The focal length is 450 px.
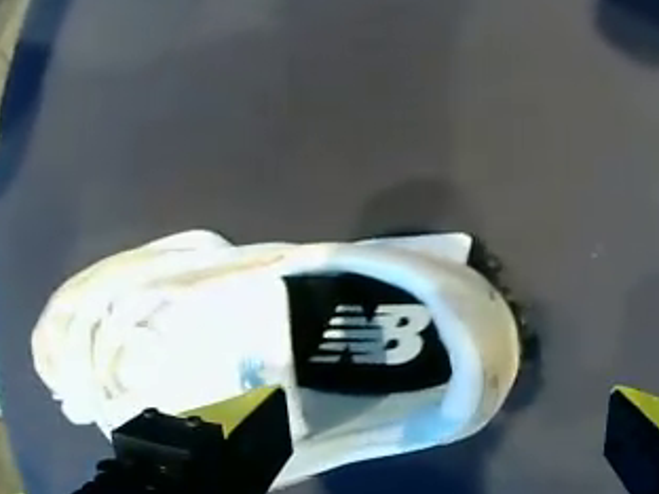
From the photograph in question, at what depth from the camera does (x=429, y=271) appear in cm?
16.0

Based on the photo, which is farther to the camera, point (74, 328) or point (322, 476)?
point (322, 476)

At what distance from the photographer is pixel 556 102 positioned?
8.87 inches

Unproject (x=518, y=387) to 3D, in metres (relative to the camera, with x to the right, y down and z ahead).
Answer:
(0.105, 0.083, 0.231)

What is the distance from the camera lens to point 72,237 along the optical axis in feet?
0.974

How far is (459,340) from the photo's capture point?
130 mm

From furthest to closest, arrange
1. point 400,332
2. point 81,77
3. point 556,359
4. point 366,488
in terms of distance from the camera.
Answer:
point 81,77 → point 366,488 → point 556,359 → point 400,332

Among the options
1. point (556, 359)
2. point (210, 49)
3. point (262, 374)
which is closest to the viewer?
point (262, 374)

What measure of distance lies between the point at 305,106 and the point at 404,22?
0.080 m

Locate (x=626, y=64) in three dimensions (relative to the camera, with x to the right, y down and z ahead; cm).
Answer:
(17.8, -11.7, 21.5)

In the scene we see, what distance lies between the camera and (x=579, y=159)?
0.223 metres

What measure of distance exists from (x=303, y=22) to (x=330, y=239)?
0.457 feet

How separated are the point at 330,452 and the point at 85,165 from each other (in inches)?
10.38

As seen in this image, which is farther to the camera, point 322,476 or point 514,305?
point 322,476

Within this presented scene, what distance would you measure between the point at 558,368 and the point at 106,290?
0.254 m

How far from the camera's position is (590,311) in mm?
221

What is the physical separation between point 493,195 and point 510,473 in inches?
6.75

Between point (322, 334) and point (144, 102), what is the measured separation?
20.2 cm

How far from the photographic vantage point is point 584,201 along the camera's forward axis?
222 mm

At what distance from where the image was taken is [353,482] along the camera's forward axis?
0.827ft

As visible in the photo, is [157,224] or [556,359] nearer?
[556,359]

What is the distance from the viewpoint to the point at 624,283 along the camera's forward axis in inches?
8.53

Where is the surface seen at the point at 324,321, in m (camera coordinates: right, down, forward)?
(-0.003, 0.037, 0.218)
